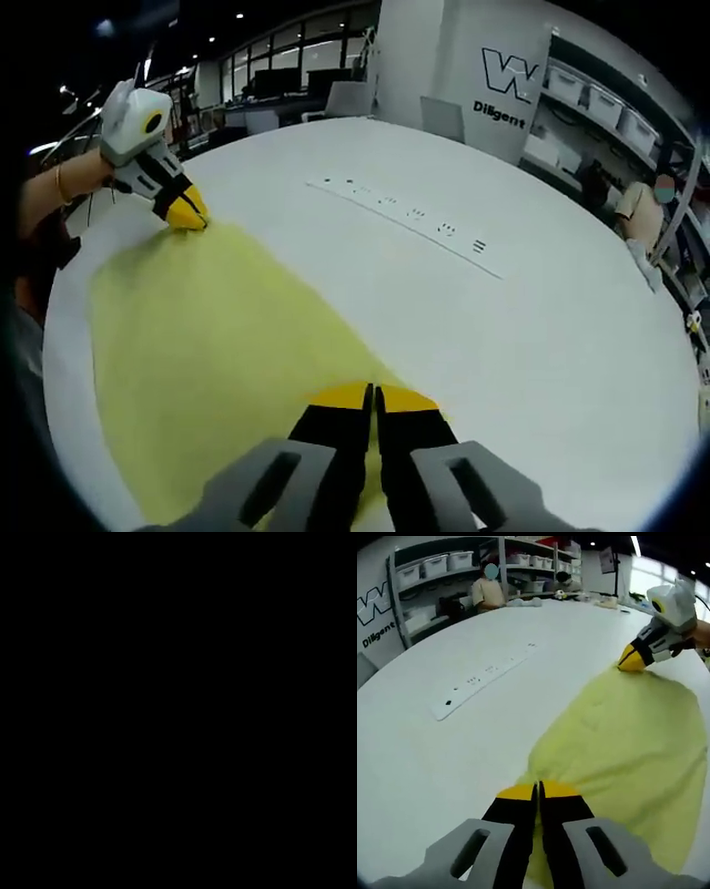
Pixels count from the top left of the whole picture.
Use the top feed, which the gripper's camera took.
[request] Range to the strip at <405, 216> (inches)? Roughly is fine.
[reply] 11
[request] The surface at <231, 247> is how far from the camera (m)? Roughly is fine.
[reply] 0.20
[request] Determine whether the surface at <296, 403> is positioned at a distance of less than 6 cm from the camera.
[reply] No
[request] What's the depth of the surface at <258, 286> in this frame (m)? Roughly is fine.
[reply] 0.17
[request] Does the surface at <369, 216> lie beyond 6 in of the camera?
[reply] Yes
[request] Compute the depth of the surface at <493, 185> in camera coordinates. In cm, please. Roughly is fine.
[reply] 40
